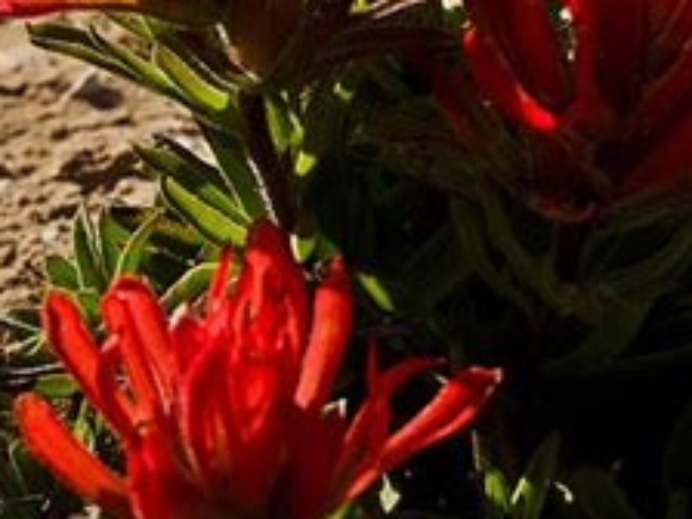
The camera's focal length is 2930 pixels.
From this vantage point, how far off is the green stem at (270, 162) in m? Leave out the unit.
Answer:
0.403
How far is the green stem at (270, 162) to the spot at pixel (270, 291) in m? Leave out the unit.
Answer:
0.041
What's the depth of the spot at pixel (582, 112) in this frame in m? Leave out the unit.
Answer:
0.356
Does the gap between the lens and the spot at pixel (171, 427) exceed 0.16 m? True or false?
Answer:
true
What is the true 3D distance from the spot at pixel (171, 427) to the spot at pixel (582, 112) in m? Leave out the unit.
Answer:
0.063
